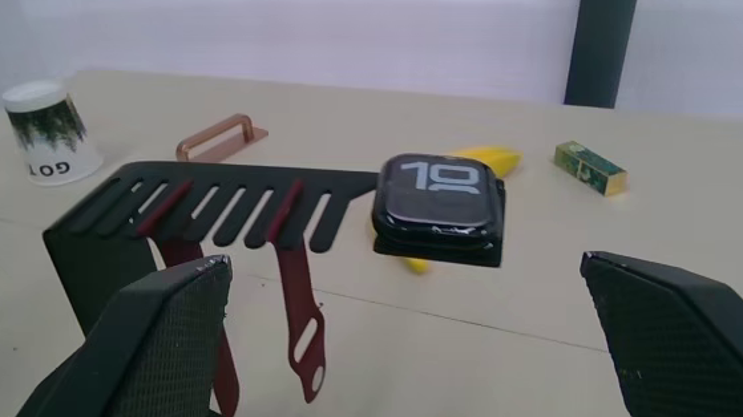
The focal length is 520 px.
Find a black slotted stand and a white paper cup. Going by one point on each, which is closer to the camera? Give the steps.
Black slotted stand: at (214, 202), depth ≈ 17.7 cm
White paper cup: at (48, 133), depth ≈ 51.9 cm
Depths: 17.7 < 51.9
Answer: black slotted stand
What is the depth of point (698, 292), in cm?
7.4
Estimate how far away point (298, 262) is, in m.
0.163
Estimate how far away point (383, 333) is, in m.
0.342
